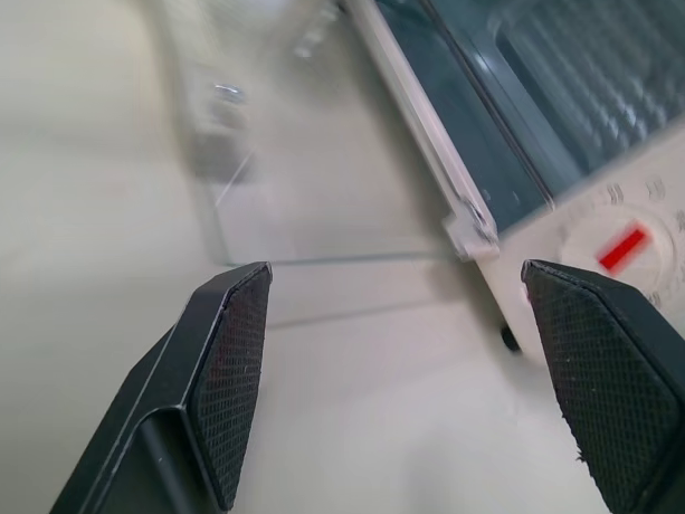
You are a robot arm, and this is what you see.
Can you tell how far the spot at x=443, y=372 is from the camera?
That's 21.7cm.
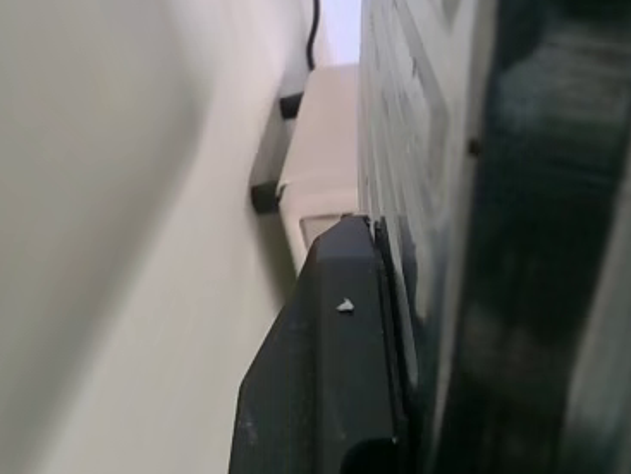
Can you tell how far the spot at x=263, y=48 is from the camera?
That's 43.8cm.
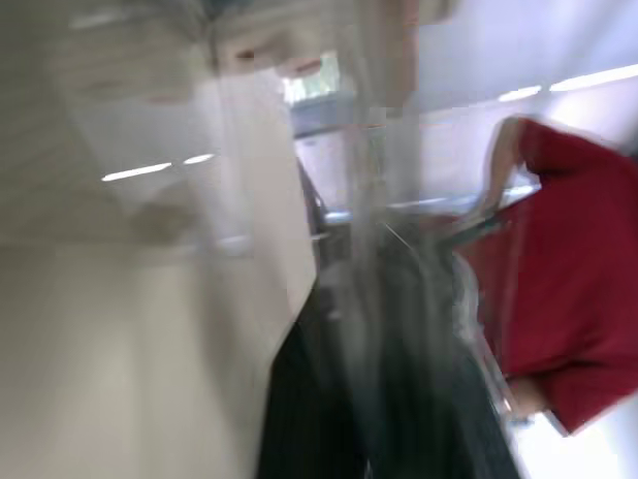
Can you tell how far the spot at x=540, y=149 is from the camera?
That's 89.8cm.
